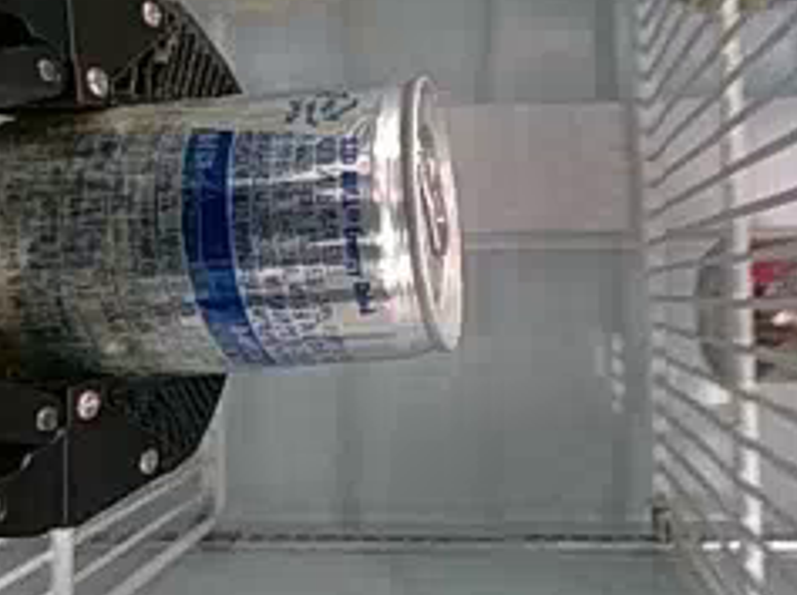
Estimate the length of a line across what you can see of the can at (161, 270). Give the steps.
Physical size ≈ 4.9 cm
Edge pixels: (147, 110), (171, 371)
Size in the image = √((171 - 147)² + (371 - 110)²) = 262 px
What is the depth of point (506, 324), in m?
0.482
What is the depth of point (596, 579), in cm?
38.2
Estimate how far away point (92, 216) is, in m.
0.126
